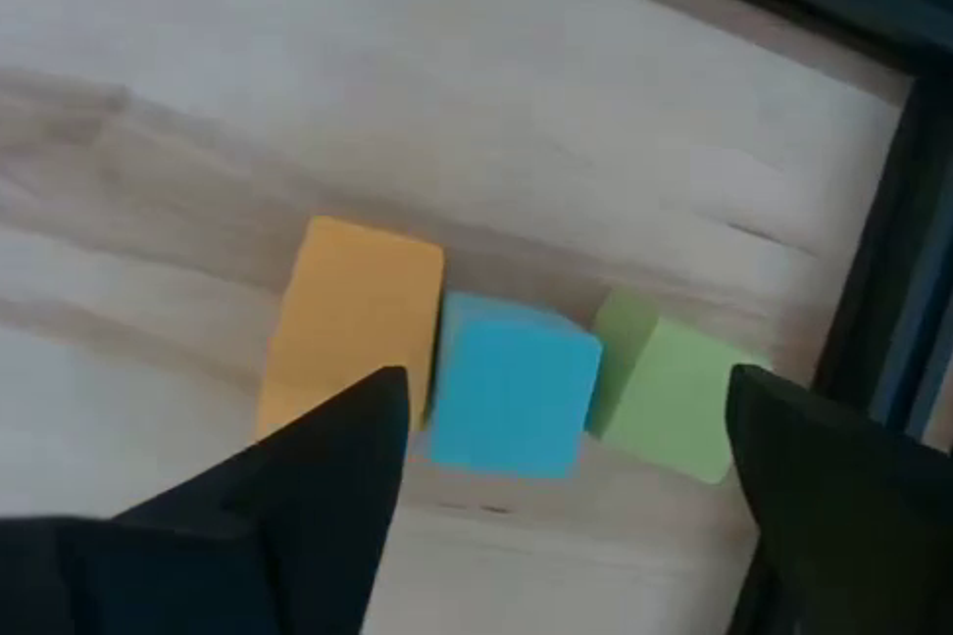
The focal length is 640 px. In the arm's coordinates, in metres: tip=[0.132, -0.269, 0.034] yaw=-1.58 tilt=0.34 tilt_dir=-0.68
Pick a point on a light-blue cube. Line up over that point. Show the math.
Light-blue cube: pixel (506, 385)
Spot straight below the gripper: (555, 379)
Gap right in the picture: about -0.009 m
Gap up in the picture: about -0.001 m
Picture right, in the arm's axes = (cos(yaw), sin(yaw)) = (cos(-1.58), sin(-1.58)) = (-0.009, -1.000)
Picture up, in the arm's axes = (-sin(yaw), cos(yaw)) = (1.000, -0.009)
Move = gap right * picture right + gap up * picture up = -0.009 * (-0.009, -1.000) + (-0.001) * (1.000, -0.009) = (-0.001, 0.009) m
New position = tip + move = (0.132, -0.269) + (-0.001, 0.009) = (0.131, -0.260) m
Length of the move = sqrt((-0.001)^2 + 0.009^2) = 0.009 m
Lined up already (within 0.02 m)? 0.009 < 0.02, so yes
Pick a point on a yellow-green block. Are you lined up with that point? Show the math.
Yellow-green block: pixel (671, 396)
Spot straight below the gripper: (555, 379)
Gap right in the picture: about 0.025 m
Gap up in the picture: about -0.005 m
Picture right, in the arm's axes = (cos(yaw), sin(yaw)) = (cos(-1.58), sin(-1.58)) = (-0.009, -1.000)
Picture up, in the arm's axes = (-sin(yaw), cos(yaw)) = (1.000, -0.009)
Move = gap right * picture right + gap up * picture up = 0.025 * (-0.009, -1.000) + (-0.005) * (1.000, -0.009) = (-0.005, -0.025) m
New position = tip + move = (0.132, -0.269) + (-0.005, -0.025) = (0.127, -0.294) m
Length of the move = sqrt((-0.005)^2 + (-0.025)^2) = 0.025 m
Lined up (within 0.02 m)? 0.025 >= 0.02, so no
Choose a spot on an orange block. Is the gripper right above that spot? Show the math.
Orange block: pixel (346, 322)
Spot straight below the gripper: (555, 379)
Gap right in the picture: about -0.038 m
Gap up in the picture: about 0.011 m
Picture right, in the arm's axes = (cos(yaw), sin(yaw)) = (cos(-1.58), sin(-1.58)) = (-0.009, -1.000)
Picture up, in the arm's axes = (-sin(yaw), cos(yaw)) = (1.000, -0.009)
Move = gap right * picture right + gap up * picture up = -0.038 * (-0.009, -1.000) + 0.011 * (1.000, -0.009) = (0.011, 0.038) m
New position = tip + move = (0.132, -0.269) + (0.011, 0.038) = (0.143, -0.231) m
Length of the move = sqrt(0.011^2 + 0.038^2) = 0.040 m
Lined up (within 0.02 m)? 0.040 >= 0.02, so no
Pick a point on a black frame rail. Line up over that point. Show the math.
Black frame rail: pixel (944, 265)
Spot straight below the gripper: (555, 379)
Gap right in the picture: about 0.101 m
Gap up in the picture: about 0.020 m
Picture right, in the arm's axes = (cos(yaw), sin(yaw)) = (cos(-1.58), sin(-1.58)) = (-0.009, -1.000)
Picture up, in the arm's axes = (-sin(yaw), cos(yaw)) = (1.000, -0.009)
Move = gap right * picture right + gap up * picture up = 0.101 * (-0.009, -1.000) + 0.020 * (1.000, -0.009) = (0.019, -0.101) m
New position = tip + move = (0.132, -0.269) + (0.019, -0.101) = (0.151, -0.370) m
Length of the move = sqrt(0.019^2 + (-0.101)^2) = 0.103 m
Lined up already (within 0.02 m)? 0.103 >= 0.02, so no
